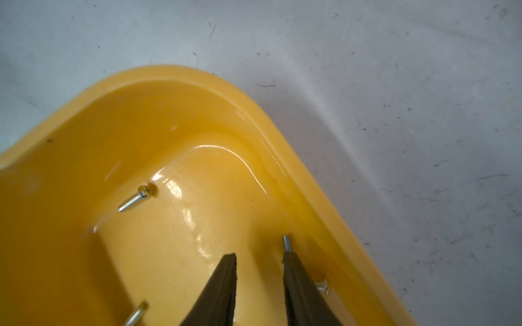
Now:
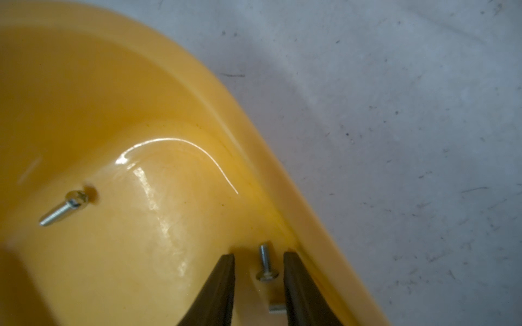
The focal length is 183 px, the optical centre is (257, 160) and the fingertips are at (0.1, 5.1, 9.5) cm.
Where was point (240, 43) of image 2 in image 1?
[271, 61]
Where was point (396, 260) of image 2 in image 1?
[416, 241]
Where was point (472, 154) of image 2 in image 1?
[487, 144]
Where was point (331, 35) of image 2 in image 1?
[346, 49]
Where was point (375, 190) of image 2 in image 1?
[392, 177]
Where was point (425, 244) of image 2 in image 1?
[444, 227]
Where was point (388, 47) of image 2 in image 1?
[398, 54]
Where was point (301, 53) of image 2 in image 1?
[321, 64]
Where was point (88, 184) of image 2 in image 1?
[151, 182]
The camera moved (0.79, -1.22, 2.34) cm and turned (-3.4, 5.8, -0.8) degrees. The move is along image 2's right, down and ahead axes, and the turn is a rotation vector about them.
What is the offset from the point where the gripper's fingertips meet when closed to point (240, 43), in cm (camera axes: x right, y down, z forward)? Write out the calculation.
Same point in image 1: (271, 61)
Lens distortion: small
With the camera's turn undone = (271, 61) rotated by (3.4, -5.8, 0.8) degrees = (254, 47)
Shift in x = 254 - 240 = 14 px
Pixels from centre = 254 - 257 = -3 px
Depth = (focal length × move right - pixels from centre × move ahead) / shift = (183 × 0.79 - (-3) × 2.34) / 14 = (144.57 - (-7.02)) / 14 = 151.59 / 14 = 10.8 cm
Right of the camera ≈ -1.0 cm
Down from the camera ≈ -6.4 cm
Offset = (right, down, depth) - fingertips = (-1.0, -6.4, 10.8) - (0.1, 5.1, 9.5) = (-1.1, -11.5, 1.3) cm
Between the fingers? no
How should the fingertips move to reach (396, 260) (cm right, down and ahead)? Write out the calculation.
Same point in image 1: (416, 241)
Lens distortion: small
With the camera's turn undone = (416, 241) rotated by (3.4, -5.8, 0.8) degrees = (382, 225)
Shift in y = 225 - 260 = -35 px
Pixels from centre = 225 - 160 = 65 px
Depth = (focal length × move down - pixels from centre × move ahead) / shift = (183 × (-1.22) - 65 × 2.34) / (-35) = (-223.26 - 152.1) / (-35) = -375.36 / (-35) = 10.7 cm
Right of the camera ≈ 8.1 cm
Down from the camera ≈ 5.4 cm
Offset = (right, down, depth) - fingertips = (8.1, 5.4, 10.7) - (0.1, 5.1, 9.5) = (8.0, 0.3, 1.2) cm
Between the fingers? no
